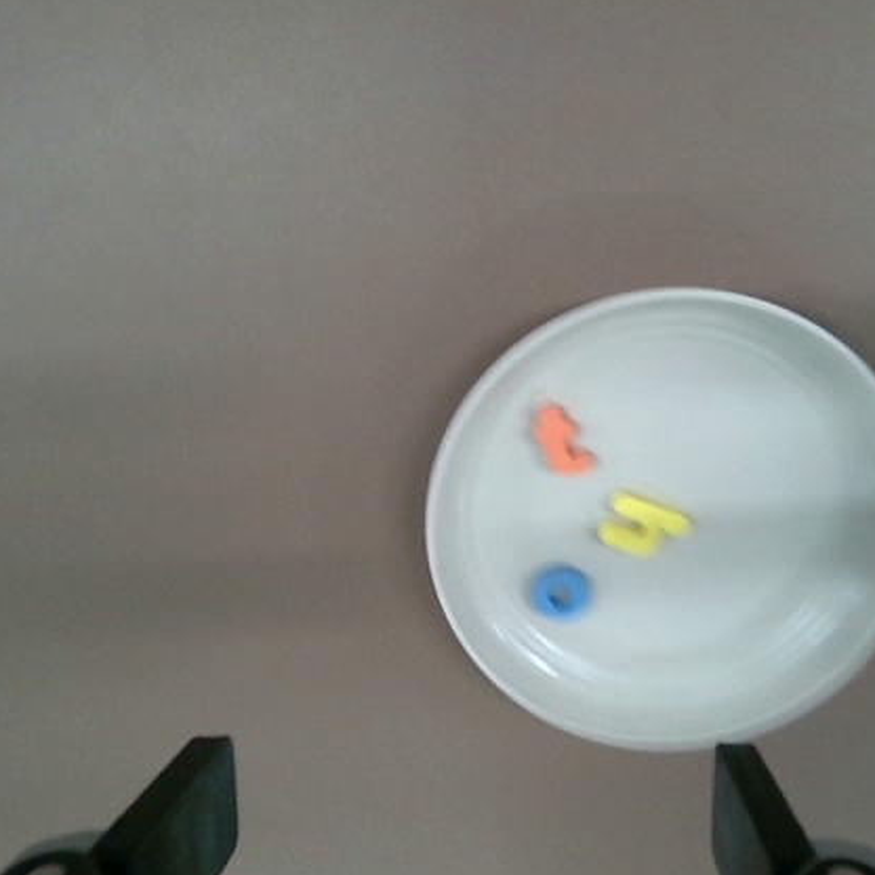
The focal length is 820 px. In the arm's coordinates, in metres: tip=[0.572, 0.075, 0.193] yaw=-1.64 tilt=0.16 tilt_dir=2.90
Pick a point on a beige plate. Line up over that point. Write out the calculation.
Beige plate: at (804, 650)
Where the gripper would land: (517, 485)
Gap right in the picture ≈ 0.126 m
Gap up in the picture ≈ -0.076 m
Picture right, in the arm's axes = (cos(yaw), sin(yaw)) = (cos(-1.64), sin(-1.64)) = (-0.069, -0.998)
Picture up, in the arm's axes = (-sin(yaw), cos(yaw)) = (0.998, -0.069)
Move = gap right × picture right + gap up × picture up = 0.126 × (-0.069, -0.998) + (-0.076) × (0.998, -0.069) = (-0.085, -0.121) m
Goal = tip + move = (0.572, 0.075) + (-0.085, -0.121) = (0.487, -0.046) m
Distance to move = √((-0.085)² + (-0.121)²) = 0.148 m
Lined up before the move (within 0.02 m)? 0.148 ≥ 0.02, so no
